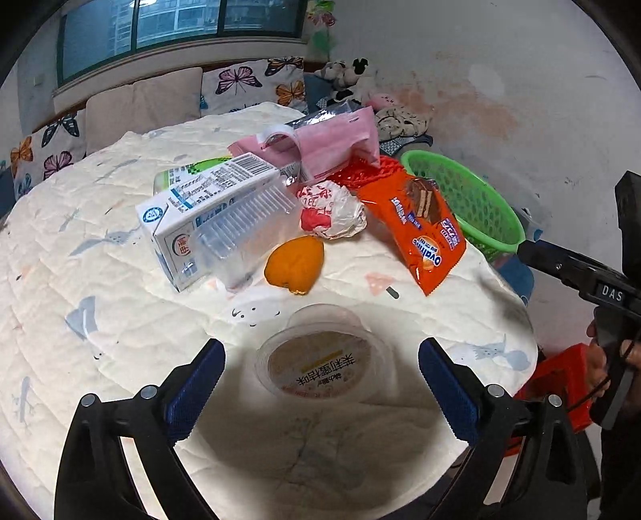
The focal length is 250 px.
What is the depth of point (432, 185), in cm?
20.7
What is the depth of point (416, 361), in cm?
15.7
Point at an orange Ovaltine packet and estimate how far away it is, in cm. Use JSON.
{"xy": [421, 224], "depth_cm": 20.8}
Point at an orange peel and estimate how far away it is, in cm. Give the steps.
Location: (294, 264)
Endpoints: (272, 252), (321, 271)
Apparent span = √((321 - 272)² + (271 - 252)²) = 53 px
Physical span ≈ 4.0 cm
Distance = focal length × physical span / apparent span = 250 × 4.0 / 53 = 18.9 cm
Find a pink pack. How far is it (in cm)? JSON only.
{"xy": [324, 140], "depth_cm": 17.9}
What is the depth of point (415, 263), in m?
0.202
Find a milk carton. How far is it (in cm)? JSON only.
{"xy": [192, 208], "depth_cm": 13.7}
